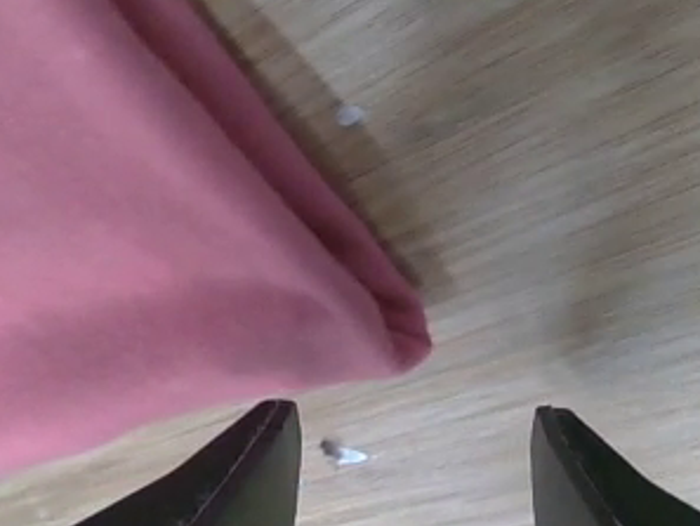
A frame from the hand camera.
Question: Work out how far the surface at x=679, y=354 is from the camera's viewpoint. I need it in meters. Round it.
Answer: ~0.14 m

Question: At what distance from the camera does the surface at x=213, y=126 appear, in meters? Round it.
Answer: ~0.14 m

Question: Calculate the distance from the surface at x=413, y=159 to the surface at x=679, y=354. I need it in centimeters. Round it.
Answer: ~5 cm

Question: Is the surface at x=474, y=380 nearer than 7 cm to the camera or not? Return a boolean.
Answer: False

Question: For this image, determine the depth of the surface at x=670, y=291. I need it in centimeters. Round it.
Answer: ~14 cm

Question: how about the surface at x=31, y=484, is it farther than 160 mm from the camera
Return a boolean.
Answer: True

